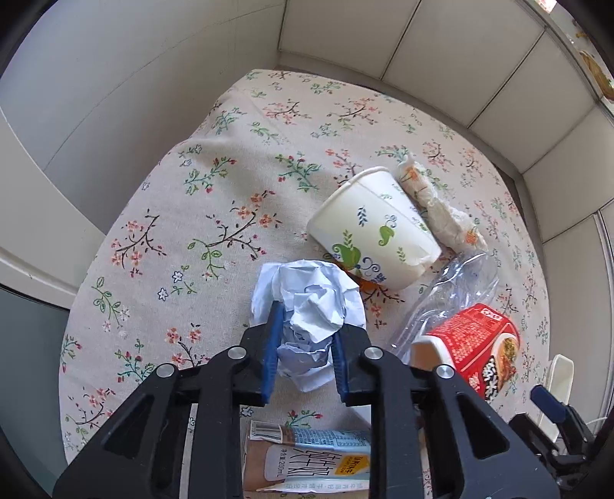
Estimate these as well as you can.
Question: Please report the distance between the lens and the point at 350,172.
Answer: 206 millimeters

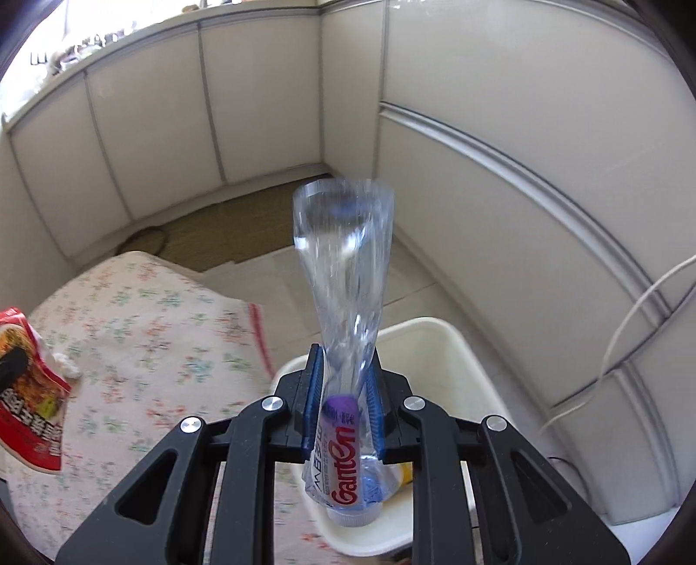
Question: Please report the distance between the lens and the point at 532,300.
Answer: 384 millimeters

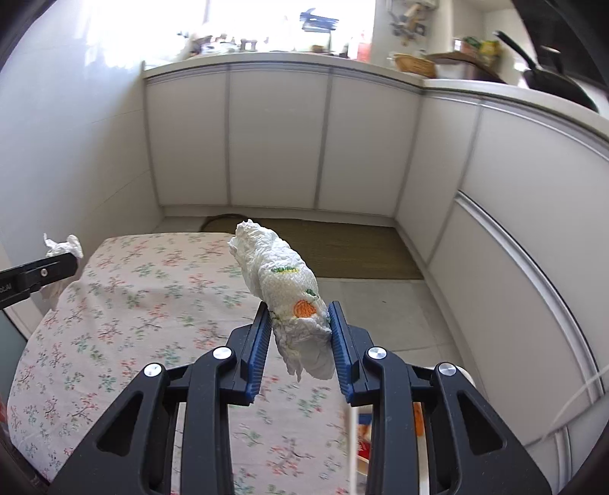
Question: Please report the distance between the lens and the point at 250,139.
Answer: 868 millimeters

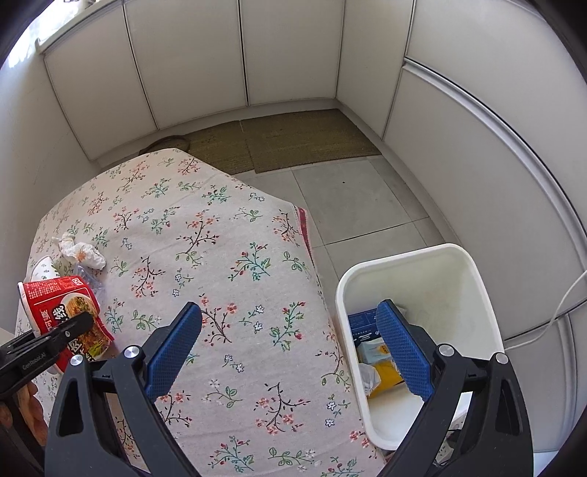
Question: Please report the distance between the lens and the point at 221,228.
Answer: 276 millimeters

